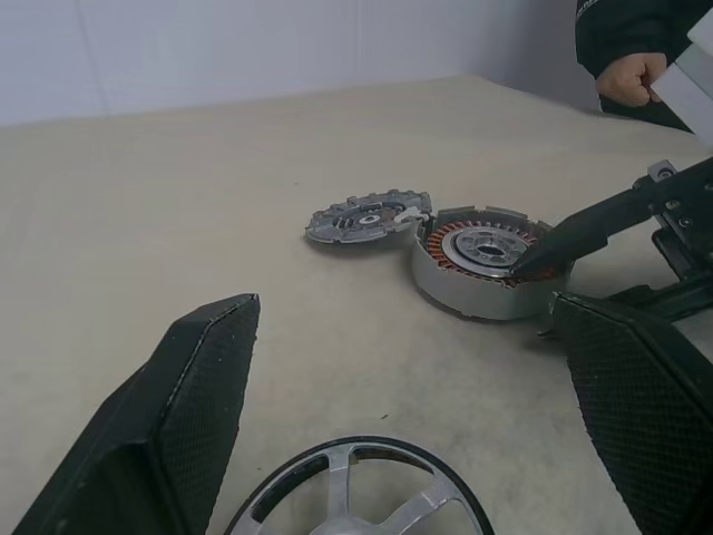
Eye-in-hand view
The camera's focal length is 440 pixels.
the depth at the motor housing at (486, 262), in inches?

9.2in

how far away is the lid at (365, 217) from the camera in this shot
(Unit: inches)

11.7in

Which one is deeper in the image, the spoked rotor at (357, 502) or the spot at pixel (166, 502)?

the spoked rotor at (357, 502)

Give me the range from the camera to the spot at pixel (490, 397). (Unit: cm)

18.0cm

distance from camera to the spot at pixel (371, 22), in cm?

73.1cm

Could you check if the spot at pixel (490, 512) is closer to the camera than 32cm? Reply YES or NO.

YES

